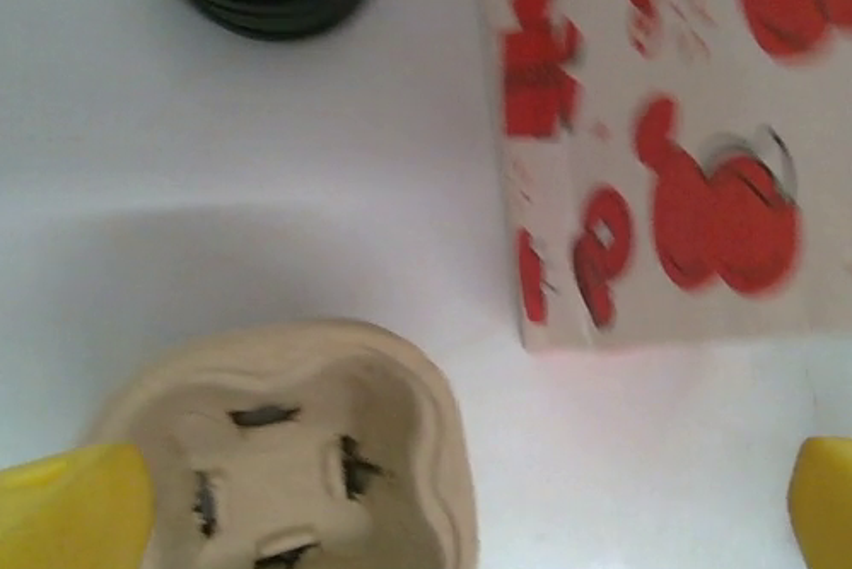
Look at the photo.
* **sensor-to-red-and-white paper bag @ (x=731, y=106) distance:** 0.17 meters
* **the cardboard cup carrier @ (x=306, y=484) offset from the jaw tips along pointing direction:** 0.09 meters
* **tool-frame up/down offset to the cardboard cup carrier @ (x=306, y=484):** 0.10 meters down
* **in-plane offset from the gripper axis to the red-and-white paper bag @ (x=731, y=106):** 0.07 meters to the right / 0.02 meters up
* **left/right shift for the cardboard cup carrier @ (x=306, y=484):** 0.05 meters to the left
